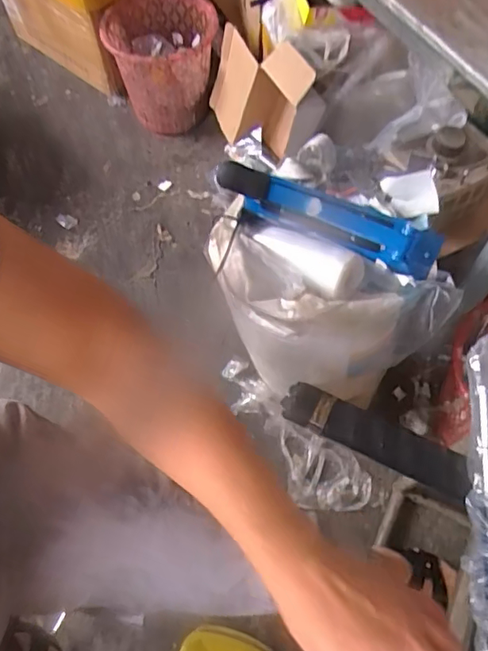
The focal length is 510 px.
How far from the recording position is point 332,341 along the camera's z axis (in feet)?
2.423

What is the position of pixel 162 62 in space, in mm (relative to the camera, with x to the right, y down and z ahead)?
(-192, -615, 1199)

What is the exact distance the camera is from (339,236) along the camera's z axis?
715 millimetres

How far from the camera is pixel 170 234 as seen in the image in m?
1.242

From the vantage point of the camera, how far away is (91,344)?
12.22 inches

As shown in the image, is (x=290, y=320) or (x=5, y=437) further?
(x=290, y=320)

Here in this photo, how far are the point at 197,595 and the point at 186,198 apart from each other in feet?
3.313

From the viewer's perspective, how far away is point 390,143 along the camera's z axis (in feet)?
3.181

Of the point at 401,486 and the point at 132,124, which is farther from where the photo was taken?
the point at 132,124

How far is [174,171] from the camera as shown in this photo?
134.8 cm

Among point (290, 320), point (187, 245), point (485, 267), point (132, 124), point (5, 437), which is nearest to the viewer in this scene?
point (5, 437)

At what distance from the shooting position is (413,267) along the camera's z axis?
732 mm

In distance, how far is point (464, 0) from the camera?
0.370 meters

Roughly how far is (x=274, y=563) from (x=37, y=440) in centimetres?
24.5

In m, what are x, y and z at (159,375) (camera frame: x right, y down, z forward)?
(-0.055, 0.032, 0.333)

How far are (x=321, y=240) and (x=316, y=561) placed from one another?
0.485 meters

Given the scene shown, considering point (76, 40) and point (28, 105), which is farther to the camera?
point (28, 105)

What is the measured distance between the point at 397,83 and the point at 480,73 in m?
0.812

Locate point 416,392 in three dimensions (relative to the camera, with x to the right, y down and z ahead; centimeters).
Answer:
(34.5, 13.4, 103.7)

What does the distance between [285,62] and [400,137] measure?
269mm

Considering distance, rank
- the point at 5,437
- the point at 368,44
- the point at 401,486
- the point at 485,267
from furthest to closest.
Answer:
1. the point at 368,44
2. the point at 401,486
3. the point at 485,267
4. the point at 5,437

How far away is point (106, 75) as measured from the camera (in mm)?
1386

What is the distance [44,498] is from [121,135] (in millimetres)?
1208
